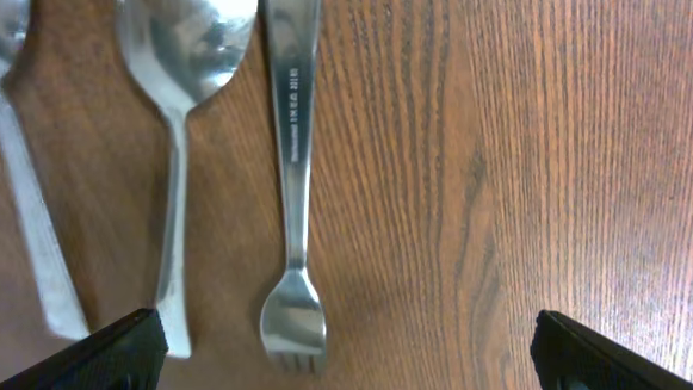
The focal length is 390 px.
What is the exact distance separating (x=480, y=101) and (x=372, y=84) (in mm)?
36

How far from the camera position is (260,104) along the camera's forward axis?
0.132 meters

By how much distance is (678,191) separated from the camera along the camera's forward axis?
135mm

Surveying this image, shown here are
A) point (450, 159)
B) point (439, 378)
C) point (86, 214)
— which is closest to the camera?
point (450, 159)

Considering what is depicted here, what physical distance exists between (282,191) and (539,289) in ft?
0.362

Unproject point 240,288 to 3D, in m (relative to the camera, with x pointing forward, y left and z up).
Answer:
(0.168, 0.046, -0.040)

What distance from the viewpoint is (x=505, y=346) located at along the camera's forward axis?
0.171 meters

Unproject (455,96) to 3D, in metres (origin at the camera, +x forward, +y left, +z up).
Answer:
(0.126, -0.036, 0.032)

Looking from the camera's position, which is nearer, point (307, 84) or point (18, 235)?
point (307, 84)

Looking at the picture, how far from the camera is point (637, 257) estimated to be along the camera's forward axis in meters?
0.148

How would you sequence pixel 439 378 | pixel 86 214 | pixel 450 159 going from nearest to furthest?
pixel 450 159
pixel 86 214
pixel 439 378

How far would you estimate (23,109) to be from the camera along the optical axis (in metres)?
0.139

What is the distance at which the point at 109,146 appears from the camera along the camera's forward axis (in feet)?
0.468

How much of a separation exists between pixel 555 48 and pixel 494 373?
0.465 feet

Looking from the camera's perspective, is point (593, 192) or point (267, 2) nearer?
point (267, 2)

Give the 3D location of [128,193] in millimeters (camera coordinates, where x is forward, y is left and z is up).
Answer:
(151, 86, 1)

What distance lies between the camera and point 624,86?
121mm

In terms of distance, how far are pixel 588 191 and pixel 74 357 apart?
15.4cm

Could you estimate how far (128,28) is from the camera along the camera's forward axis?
0.119 m

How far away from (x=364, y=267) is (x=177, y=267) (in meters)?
0.080

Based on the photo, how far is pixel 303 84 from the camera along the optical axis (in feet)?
0.412

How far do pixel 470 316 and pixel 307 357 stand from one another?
7.7 centimetres

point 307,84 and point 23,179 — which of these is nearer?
point 307,84
